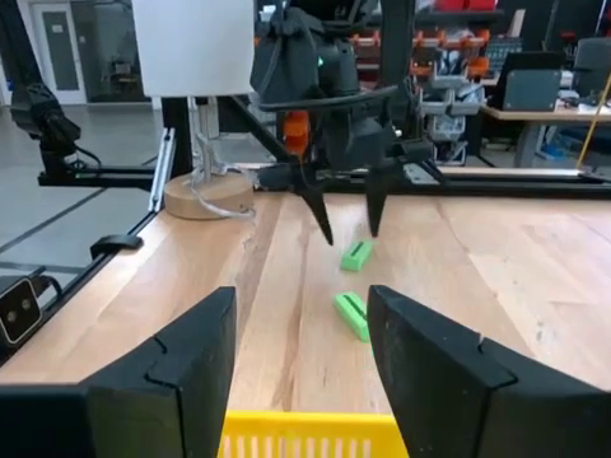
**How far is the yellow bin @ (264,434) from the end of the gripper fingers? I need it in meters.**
0.125 m

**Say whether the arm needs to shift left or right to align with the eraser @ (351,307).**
right

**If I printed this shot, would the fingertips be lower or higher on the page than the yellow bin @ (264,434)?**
higher

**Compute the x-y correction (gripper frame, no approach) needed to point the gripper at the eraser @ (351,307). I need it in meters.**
right 0.071 m / down 0.138 m

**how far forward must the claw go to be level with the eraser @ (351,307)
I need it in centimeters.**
22.8 cm

